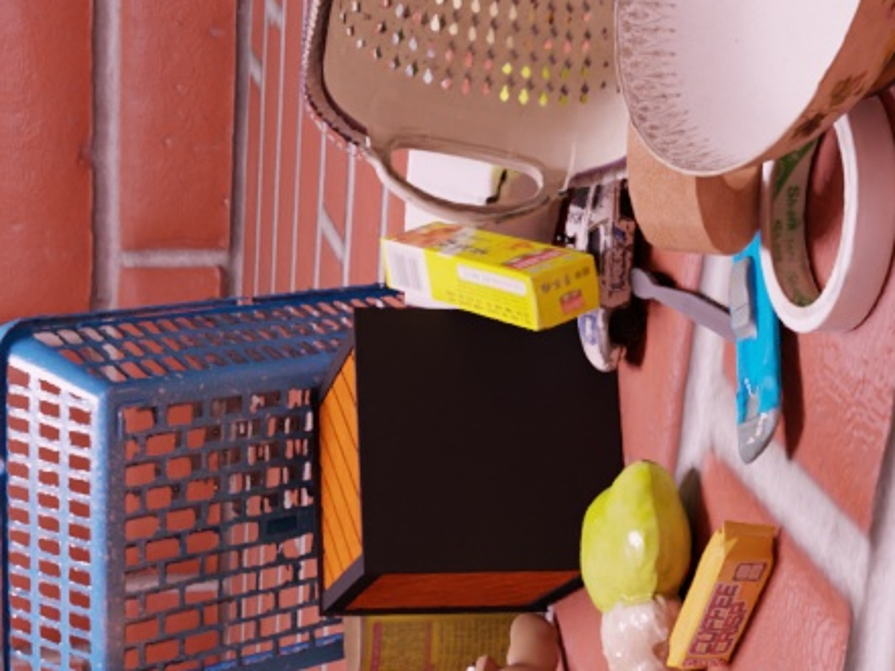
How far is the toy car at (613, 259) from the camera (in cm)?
95.0
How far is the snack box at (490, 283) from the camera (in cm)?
96.9
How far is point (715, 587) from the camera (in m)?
0.791
